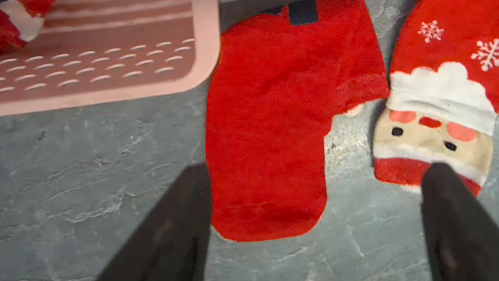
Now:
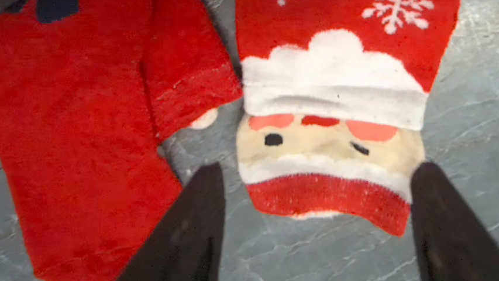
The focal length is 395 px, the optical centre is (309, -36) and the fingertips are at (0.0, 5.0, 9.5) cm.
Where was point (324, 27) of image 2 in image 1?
[449, 59]
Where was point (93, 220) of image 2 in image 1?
[258, 175]
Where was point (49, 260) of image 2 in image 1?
[214, 204]
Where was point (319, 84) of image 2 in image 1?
[436, 96]
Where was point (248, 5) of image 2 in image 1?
[407, 39]
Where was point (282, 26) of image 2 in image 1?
[424, 54]
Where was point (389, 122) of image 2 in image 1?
[475, 127]
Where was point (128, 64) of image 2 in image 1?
[336, 59]
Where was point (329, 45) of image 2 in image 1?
[449, 71]
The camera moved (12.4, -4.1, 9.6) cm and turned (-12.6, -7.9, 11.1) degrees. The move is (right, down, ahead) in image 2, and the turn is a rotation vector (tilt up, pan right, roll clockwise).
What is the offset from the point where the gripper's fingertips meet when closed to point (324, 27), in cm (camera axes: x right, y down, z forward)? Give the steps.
Same point in image 1: (449, 59)
Lens distortion: small
Corrected for the turn = (449, 59) rotated by (12.6, 7.9, -11.1) degrees = (518, -61)
Disparity in x = 518 - 324 = 194 px
Pixels from centre = 518 - 309 = 209 px
Depth = (focal length * move right - pixels from centre * move ahead) / disparity = (395 * 12.4 - 209 * 9.6) / 194 = (4898 - 2006.4) / 194 = 2891.6 / 194 = 14.9 cm
Right of the camera ~ 0.6 cm
Down from the camera ~ 2.2 cm
Offset = (right, down, depth) - fingertips = (0.6, 2.2, 14.9) - (0.0, 5.0, 9.5) = (0.6, -2.8, 5.4) cm
Would closing now pinch that exact spot? no
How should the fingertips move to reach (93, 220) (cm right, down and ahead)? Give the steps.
Same point in image 1: (258, 175)
Lens distortion: small
Corrected for the turn = (258, 175) rotated by (12.6, 7.9, -11.1) degrees = (345, 74)
Disparity in x = 345 - 93 = 252 px
Pixels from centre = 345 - 309 = 36 px
Depth = (focal length * move right - pixels from centre * move ahead) / disparity = (395 * 12.4 - 36 * 9.6) / 252 = (4898 - 345.6) / 252 = 4552.4 / 252 = 18.1 cm
Right of the camera ~ -9.9 cm
Down from the camera ~ 11.0 cm
Offset = (right, down, depth) - fingertips = (-9.9, 11.0, 18.1) - (0.0, 5.0, 9.5) = (-9.9, 6.0, 8.6) cm
Would closing now pinch that exact spot? no
